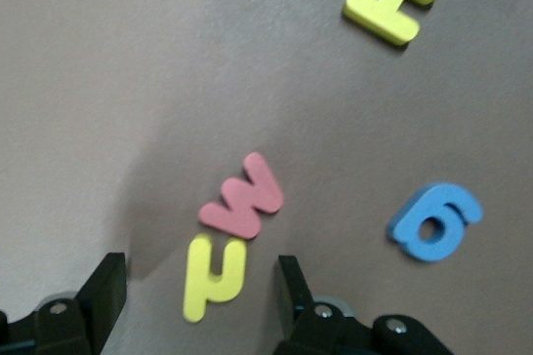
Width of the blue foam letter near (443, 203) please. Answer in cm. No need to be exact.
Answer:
approx. 3 cm
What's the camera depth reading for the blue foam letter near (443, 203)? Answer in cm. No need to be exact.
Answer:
approx. 15 cm
